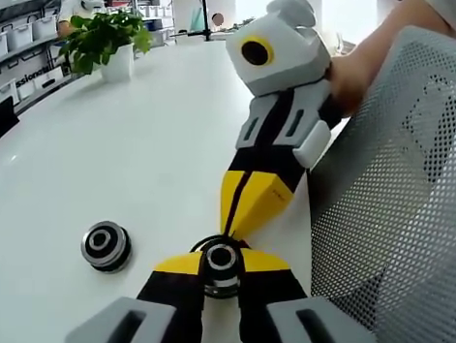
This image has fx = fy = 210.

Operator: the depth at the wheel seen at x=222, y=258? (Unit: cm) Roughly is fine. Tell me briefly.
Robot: 13 cm, roughly.
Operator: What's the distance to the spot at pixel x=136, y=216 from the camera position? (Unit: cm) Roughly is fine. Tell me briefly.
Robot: That's 18 cm.
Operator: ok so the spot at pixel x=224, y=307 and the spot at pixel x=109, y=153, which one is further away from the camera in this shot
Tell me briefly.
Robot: The spot at pixel x=109, y=153.
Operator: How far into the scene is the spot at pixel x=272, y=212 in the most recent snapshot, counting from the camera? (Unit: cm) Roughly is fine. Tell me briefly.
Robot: That's 13 cm.
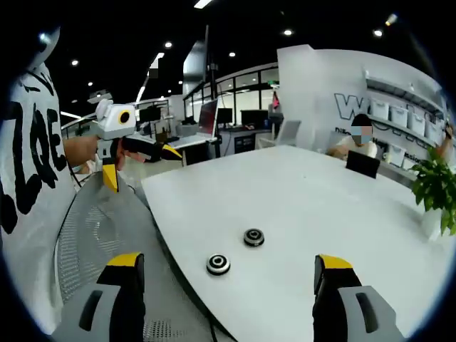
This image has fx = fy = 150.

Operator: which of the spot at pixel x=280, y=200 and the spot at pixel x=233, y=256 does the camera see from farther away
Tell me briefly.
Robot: The spot at pixel x=280, y=200 is the more distant one.
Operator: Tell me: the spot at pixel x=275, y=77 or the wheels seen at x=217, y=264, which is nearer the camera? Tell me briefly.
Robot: The closer one is the wheels seen at x=217, y=264.
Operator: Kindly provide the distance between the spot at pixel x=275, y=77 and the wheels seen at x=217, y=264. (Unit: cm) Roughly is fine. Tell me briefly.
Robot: 354 cm or so.
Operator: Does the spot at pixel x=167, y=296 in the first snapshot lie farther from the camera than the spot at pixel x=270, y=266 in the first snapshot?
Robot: Nope.
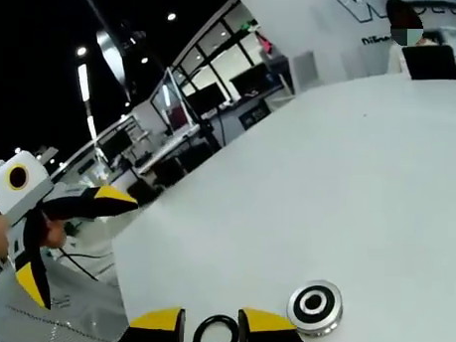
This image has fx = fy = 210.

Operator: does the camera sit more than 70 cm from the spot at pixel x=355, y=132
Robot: Nope.
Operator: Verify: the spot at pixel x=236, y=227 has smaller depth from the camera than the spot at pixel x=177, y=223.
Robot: Yep.
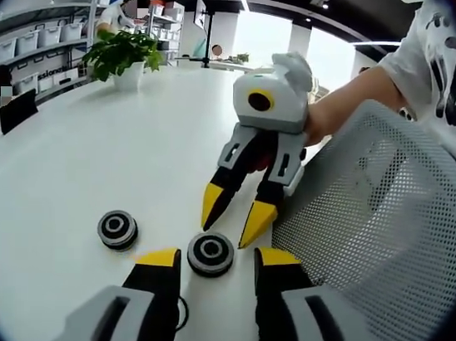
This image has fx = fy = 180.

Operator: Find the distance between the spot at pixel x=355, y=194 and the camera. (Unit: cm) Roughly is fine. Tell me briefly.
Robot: About 15 cm from the camera.
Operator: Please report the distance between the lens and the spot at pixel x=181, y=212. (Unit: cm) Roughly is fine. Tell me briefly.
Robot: It's roughly 20 cm from the lens.
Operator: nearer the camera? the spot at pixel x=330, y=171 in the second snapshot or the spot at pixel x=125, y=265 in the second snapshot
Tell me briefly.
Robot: The spot at pixel x=125, y=265 in the second snapshot is closer to the camera.
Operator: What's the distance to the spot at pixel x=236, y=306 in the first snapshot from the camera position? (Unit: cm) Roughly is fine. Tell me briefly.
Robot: 11 cm or so.
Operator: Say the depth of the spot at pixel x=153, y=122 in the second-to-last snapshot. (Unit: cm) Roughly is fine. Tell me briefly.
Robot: Its depth is about 441 cm.
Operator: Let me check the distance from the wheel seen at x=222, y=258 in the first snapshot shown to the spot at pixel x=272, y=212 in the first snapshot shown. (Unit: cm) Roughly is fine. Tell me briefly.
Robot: 5 cm
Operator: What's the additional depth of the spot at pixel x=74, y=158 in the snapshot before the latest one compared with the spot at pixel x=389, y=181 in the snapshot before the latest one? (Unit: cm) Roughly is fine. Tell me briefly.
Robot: 348 cm behind.
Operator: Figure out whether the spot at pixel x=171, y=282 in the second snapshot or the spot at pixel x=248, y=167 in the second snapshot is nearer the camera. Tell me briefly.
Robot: That's the spot at pixel x=171, y=282 in the second snapshot.
